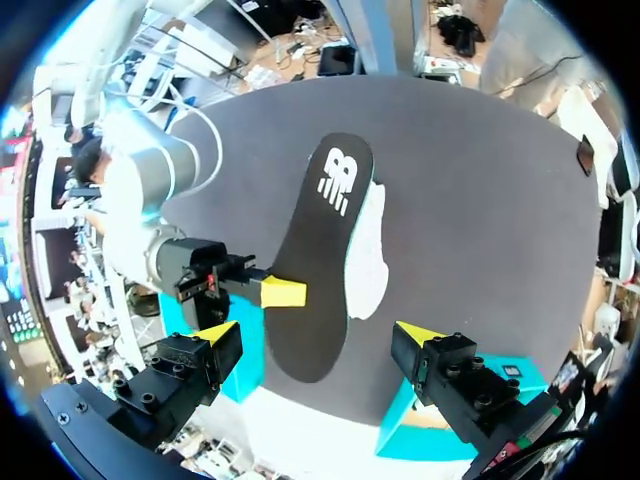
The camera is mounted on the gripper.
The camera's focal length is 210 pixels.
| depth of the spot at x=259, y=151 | 52 cm |
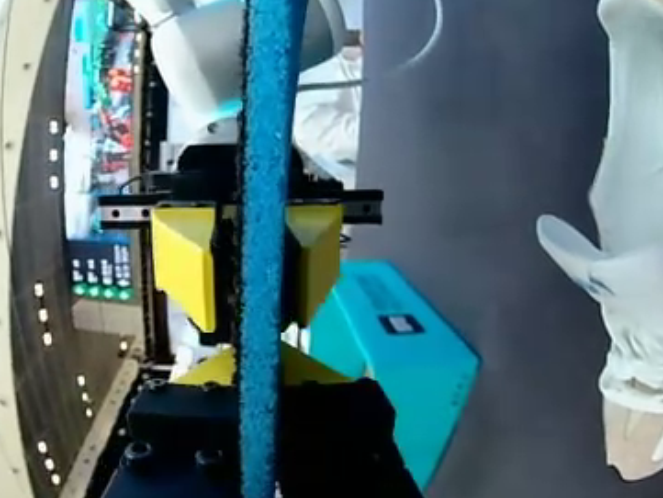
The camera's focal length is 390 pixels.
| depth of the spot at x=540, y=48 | 32 cm |
